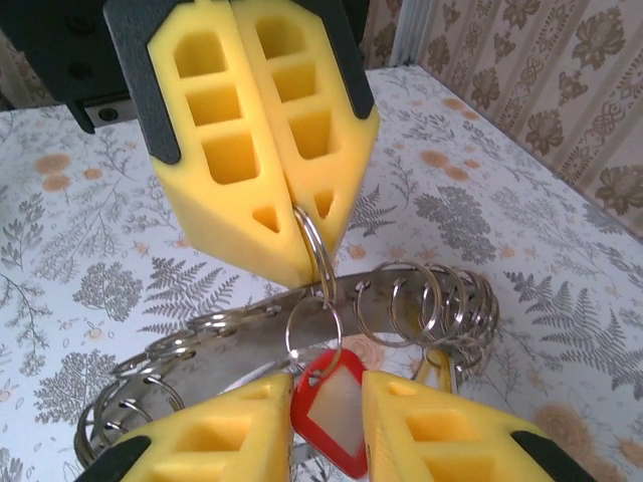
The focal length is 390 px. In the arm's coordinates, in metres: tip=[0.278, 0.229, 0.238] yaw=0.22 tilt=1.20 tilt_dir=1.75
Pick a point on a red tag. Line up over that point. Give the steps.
Red tag: pixel (332, 422)
Spot straight below the gripper: (329, 391)
Gap right in the image ≈ 0.002 m
Gap up in the image ≈ -0.006 m
Image right, in the arm's axes = (cos(yaw), sin(yaw)) = (cos(0.22), sin(0.22)) = (0.976, 0.218)
Image up, in the arm's axes = (-sin(yaw), cos(yaw)) = (-0.218, 0.976)
Move = gap right * image right + gap up * image up = 0.002 * (0.976, 0.218) + (-0.006) * (-0.218, 0.976) = (0.003, -0.005) m
Goal = tip + move = (0.278, 0.229) + (0.003, -0.005) = (0.281, 0.224) m
Distance to move = sqrt(0.003^2 + (-0.005)^2) = 0.006 m
Already lined up (within 0.02 m)? 0.006 < 0.02, so yes
